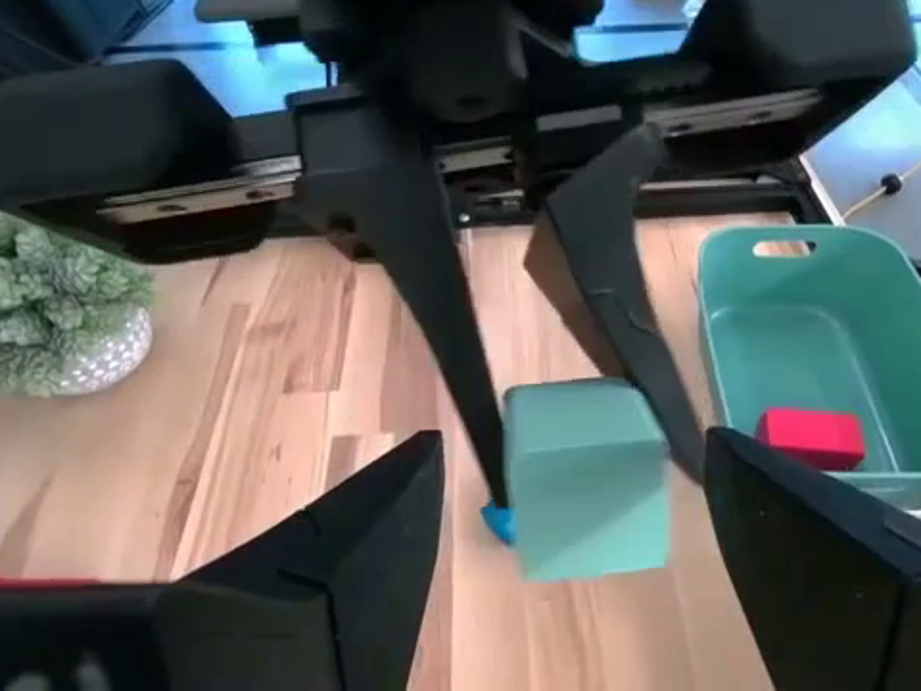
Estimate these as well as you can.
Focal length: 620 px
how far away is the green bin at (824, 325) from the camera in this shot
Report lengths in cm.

49.8 centimeters

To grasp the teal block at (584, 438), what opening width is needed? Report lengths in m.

0.029 meters

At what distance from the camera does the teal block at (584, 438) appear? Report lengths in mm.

113 millimeters

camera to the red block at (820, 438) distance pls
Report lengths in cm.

39.5 centimeters

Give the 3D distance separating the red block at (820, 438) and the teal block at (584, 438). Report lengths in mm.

337 millimeters

